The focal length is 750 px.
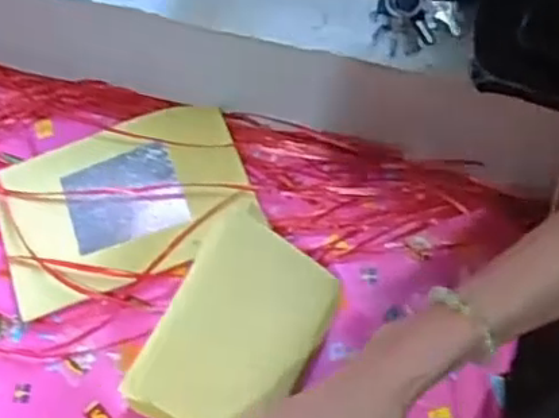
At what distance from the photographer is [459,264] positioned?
681mm

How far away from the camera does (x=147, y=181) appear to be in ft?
2.357

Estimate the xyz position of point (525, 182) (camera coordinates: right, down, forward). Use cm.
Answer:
(22.1, -2.4, 69.3)

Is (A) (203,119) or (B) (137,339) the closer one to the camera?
(B) (137,339)

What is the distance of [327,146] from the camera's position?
72.8 cm

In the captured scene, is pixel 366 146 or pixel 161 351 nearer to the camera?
pixel 161 351

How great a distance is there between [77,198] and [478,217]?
0.369 metres

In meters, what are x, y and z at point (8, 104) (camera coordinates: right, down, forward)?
(-0.282, -0.109, 0.768)

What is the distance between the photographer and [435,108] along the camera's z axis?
64.7cm

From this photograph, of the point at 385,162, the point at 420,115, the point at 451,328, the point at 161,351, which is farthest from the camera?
the point at 385,162

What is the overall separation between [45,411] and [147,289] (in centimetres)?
13.2

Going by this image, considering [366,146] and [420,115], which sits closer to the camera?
[420,115]

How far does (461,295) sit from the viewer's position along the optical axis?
423 mm

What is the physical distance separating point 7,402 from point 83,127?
0.930 ft

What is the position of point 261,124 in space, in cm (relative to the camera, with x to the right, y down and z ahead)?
(-1.8, -8.4, 74.5)

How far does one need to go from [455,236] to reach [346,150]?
130 mm

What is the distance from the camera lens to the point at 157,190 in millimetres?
715

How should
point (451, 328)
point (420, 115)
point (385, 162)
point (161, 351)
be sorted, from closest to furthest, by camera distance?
point (451, 328), point (161, 351), point (420, 115), point (385, 162)

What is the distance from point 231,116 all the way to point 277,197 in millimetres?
102

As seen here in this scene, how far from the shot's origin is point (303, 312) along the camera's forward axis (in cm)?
60.1

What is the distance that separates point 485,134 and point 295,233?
18.9 centimetres

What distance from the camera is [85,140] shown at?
2.392ft

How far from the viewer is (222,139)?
73.4 cm
